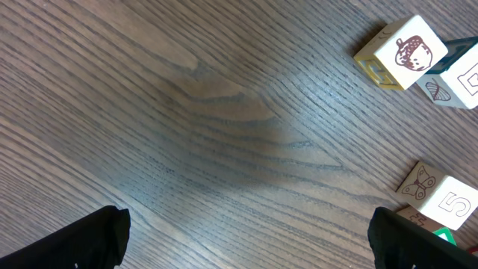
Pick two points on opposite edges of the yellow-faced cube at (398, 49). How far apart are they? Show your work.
True span ≈ 3.7 cm
Opposite edges: (381, 30), (421, 75)
Apparent span = √((421 - 381)² + (75 - 30)²) = 60 px
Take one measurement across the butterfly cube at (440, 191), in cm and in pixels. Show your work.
True span ≈ 3.0 cm
Opposite edges: (427, 216), (449, 176)
Apparent span = √((449 - 427)² + (216 - 176)²) = 46 px
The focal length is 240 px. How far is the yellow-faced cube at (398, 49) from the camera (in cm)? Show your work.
Depth = focal length × true span / apparent span = 240 × 3.7 / 60 = 14.8 cm
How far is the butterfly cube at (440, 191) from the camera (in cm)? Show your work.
Depth = focal length × true span / apparent span = 240 × 3.0 / 46 = 15.7 cm
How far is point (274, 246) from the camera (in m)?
0.205
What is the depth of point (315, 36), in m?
0.166
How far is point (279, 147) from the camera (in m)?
0.185
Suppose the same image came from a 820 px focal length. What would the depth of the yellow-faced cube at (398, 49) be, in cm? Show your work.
Depth = focal length × true span / apparent span = 820 × 3.7 / 60 = 50.6 cm
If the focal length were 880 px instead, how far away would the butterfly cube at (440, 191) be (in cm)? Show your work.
Depth = focal length × true span / apparent span = 880 × 3.0 / 46 = 57.4 cm
